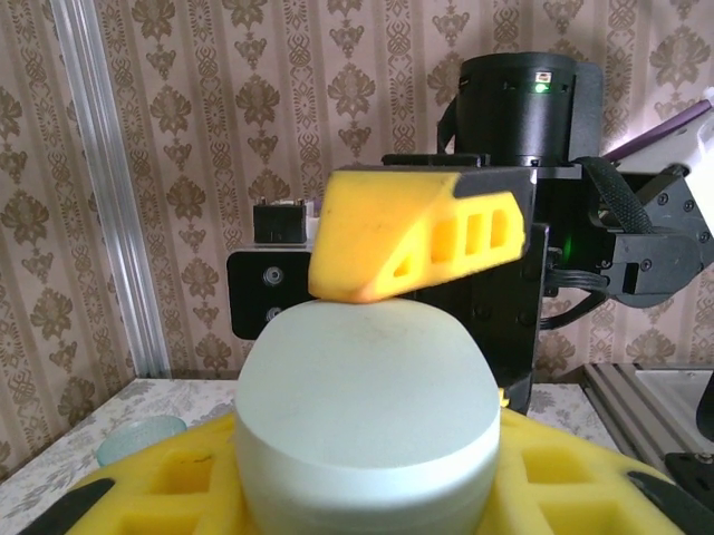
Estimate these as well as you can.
Please report the distance between the lens and point (585, 319).
Answer:
Depth: 648 mm.
Give the 3D distance separating point (534, 323) and point (173, 39).
Answer:
About 689 mm apart.
Tell me: point (173, 39) or point (534, 323), which is nearer the camera?
Answer:
The closer one is point (534, 323).
How far is point (569, 135) from where the picture was taken?
Answer:
About 216 mm.
How much distance separates the camera from point (144, 242)?
Answer:
Looks like 730 mm.
Does point (230, 474) sit beyond the 30 mm mark from the camera? Write 1 for yes and 0 for no.
Answer:
1
depth from camera for point (340, 388)
Answer:
I'd say 61 mm.
